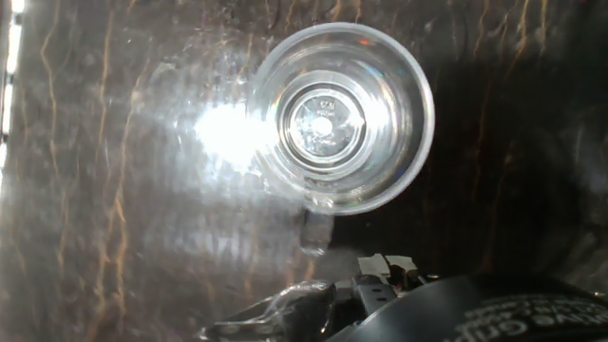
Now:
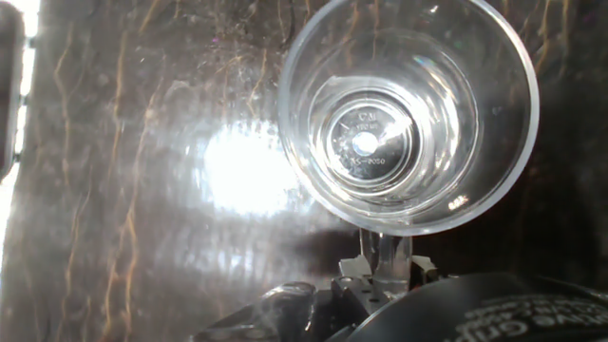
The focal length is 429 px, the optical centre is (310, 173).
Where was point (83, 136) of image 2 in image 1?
[69, 118]
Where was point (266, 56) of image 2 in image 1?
[252, 41]
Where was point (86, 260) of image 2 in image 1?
[76, 241]
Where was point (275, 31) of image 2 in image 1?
[260, 16]
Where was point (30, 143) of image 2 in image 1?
[17, 124]
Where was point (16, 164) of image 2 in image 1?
[4, 145]
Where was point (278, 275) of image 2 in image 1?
[265, 258]
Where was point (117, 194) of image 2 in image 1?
[105, 176]
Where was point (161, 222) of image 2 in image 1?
[149, 205]
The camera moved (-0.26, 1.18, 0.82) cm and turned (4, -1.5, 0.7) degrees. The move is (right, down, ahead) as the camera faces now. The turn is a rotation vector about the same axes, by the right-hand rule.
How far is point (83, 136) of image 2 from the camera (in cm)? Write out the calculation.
Same point in image 1: (69, 118)
Lens distortion: small
Corrected for the turn = (69, 118) rotated by (-4, 1.5, -0.7) degrees = (85, 152)
Parallax in y = 152 - 136 = 16 px
Pixels from centre = 152 - 173 = -21 px
Depth = (focal length × move down - pixels from centre × move ahead) / parallax = (429 × 1.18 - (-21) × 0.82) / 16 = (506.22 - (-17.22)) / 16 = 523.44 / 16 = 32.7 cm
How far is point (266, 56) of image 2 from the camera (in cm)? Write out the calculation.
Same point in image 1: (252, 41)
Lens distortion: small
Corrected for the turn = (252, 41) rotated by (-4, 1.5, -0.7) degrees = (263, 74)
Parallax in y = 74 - 56 = 18 px
Pixels from centre = 74 - 173 = -99 px
Depth = (focal length × move down - pixels from centre × move ahead) / parallax = (429 × 1.18 - (-99) × 0.82) / 18 = (506.22 - (-81.18)) / 18 = 587.4 / 18 = 32.6 cm
